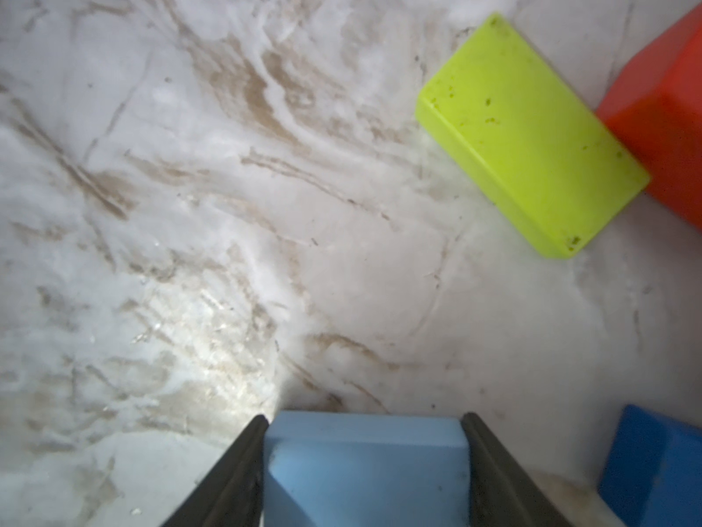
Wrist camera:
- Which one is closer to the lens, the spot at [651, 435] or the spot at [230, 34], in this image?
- the spot at [651, 435]
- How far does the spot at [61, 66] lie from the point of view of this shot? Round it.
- 11 cm
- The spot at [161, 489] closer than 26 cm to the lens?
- yes
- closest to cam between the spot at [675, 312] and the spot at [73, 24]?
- the spot at [675, 312]
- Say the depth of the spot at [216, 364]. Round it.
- 11 cm
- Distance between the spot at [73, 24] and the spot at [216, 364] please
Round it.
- 12 cm
